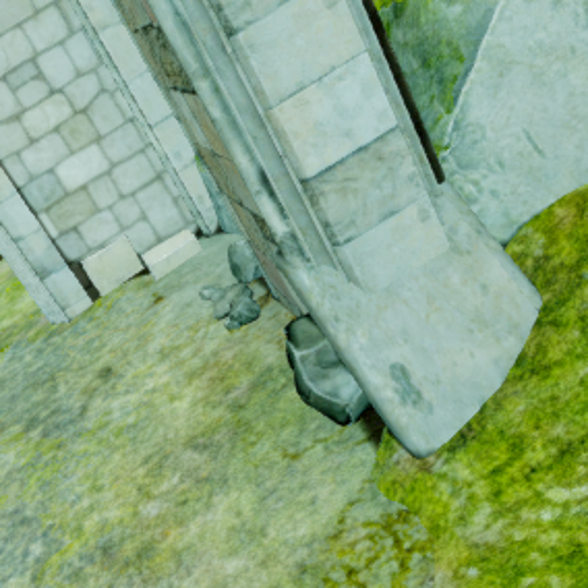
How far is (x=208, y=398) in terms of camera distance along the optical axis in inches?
175

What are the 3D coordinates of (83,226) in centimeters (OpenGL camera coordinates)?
(-228, 73, -681)

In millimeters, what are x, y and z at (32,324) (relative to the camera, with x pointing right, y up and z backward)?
(-3206, -368, -7617)

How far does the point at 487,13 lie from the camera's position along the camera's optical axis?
3.65 m

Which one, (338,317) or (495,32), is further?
(495,32)

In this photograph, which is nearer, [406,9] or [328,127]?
[328,127]

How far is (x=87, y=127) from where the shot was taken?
256 inches

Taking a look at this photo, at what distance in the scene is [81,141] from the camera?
653 cm

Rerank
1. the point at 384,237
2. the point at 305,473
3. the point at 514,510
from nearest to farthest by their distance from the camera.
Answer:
the point at 514,510 → the point at 384,237 → the point at 305,473

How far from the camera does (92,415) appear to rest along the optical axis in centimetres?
494

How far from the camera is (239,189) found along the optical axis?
398 cm

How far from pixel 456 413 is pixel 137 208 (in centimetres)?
469

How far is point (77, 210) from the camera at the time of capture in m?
6.73

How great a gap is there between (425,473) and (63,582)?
2037mm

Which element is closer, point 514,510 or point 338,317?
point 514,510

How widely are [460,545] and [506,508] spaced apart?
0.23 metres

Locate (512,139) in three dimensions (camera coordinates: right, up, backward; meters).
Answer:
(1.11, 0.83, -3.83)

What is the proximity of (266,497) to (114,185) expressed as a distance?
4369 millimetres

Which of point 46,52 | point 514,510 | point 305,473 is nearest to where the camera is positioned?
point 514,510

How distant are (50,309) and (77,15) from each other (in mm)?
3091

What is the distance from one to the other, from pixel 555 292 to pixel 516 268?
0.20 m

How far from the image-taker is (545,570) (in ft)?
8.20

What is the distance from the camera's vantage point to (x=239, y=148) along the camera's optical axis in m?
3.03
